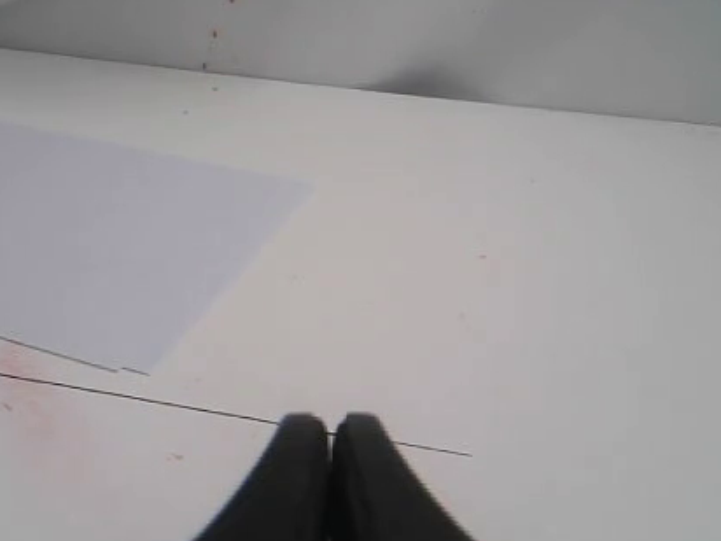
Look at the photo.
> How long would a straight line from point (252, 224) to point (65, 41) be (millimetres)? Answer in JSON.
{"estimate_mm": 336}
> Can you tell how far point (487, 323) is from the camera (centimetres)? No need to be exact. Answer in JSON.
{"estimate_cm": 45}
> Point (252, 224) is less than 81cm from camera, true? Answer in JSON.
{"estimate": true}
